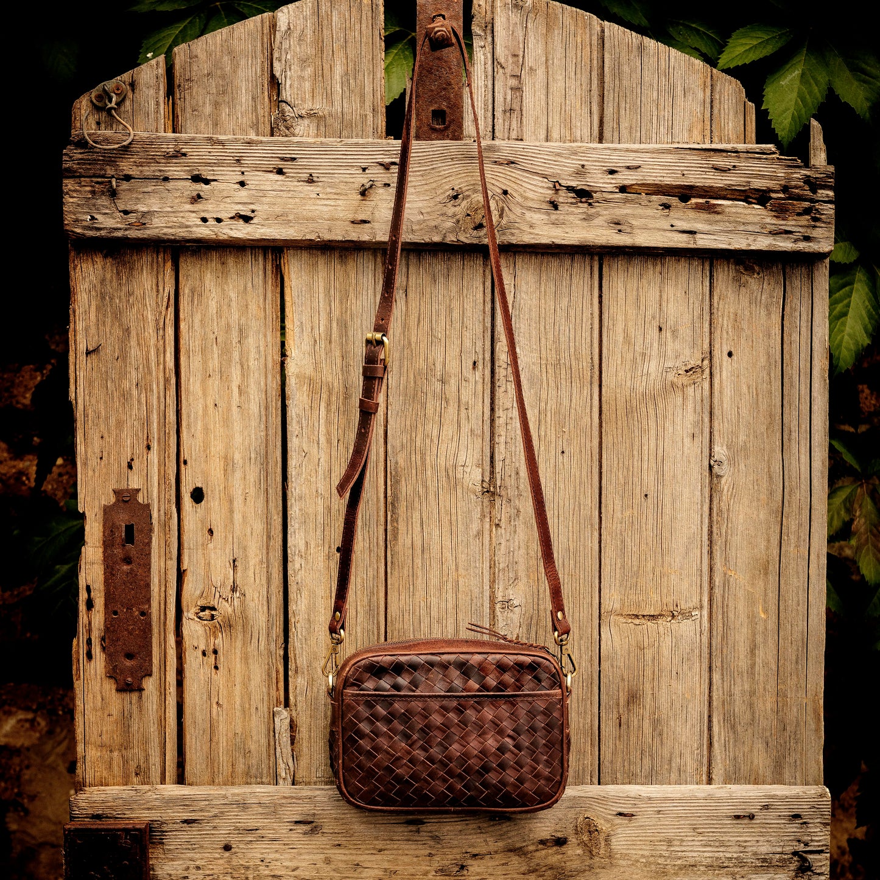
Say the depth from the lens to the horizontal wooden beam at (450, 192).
Looking through the camera, the horizontal wooden beam at (450, 192) is about 966 millimetres away.
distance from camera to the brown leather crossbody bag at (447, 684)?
The brown leather crossbody bag at (447, 684) is at a depth of 925 millimetres.
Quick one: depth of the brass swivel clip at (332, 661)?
Measured from the camera, the brass swivel clip at (332, 661) is 992 millimetres away.
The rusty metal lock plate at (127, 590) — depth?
In camera coordinates, the rusty metal lock plate at (127, 590) has a depth of 980 millimetres.
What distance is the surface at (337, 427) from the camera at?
The surface at (337, 427) lies at roughly 986 millimetres from the camera.
